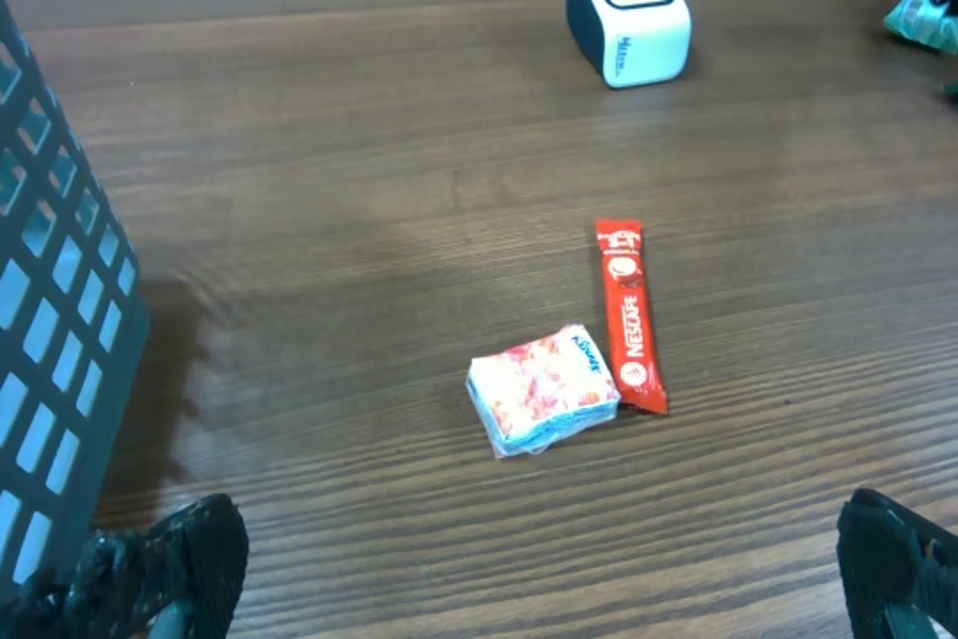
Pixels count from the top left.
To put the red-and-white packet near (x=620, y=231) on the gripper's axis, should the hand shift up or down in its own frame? down
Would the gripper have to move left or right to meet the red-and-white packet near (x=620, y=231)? right
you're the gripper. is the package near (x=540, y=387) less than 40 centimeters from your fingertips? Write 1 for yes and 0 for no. 1
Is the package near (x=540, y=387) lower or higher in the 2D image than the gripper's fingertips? higher
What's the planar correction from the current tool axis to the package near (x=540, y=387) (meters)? left 0.002, down 0.093
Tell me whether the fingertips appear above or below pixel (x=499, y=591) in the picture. above
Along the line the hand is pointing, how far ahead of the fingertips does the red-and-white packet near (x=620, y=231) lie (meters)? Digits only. 0.322
